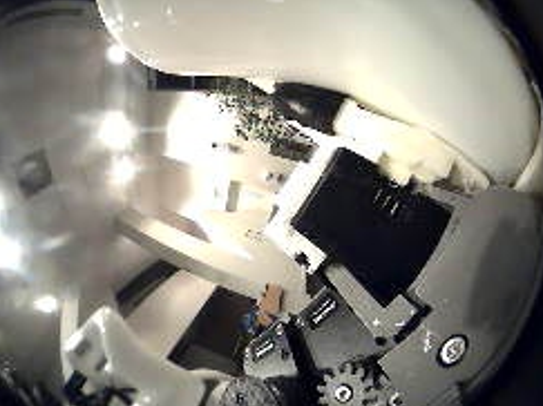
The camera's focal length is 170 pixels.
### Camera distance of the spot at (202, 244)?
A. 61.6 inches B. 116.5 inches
B

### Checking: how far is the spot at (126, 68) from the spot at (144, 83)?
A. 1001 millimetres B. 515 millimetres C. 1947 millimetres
B

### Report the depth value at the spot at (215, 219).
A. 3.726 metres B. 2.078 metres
A

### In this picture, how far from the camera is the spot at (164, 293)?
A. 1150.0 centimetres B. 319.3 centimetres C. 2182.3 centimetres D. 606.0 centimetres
B

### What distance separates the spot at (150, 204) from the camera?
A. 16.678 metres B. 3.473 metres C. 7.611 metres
B

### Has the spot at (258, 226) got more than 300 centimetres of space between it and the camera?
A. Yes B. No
A

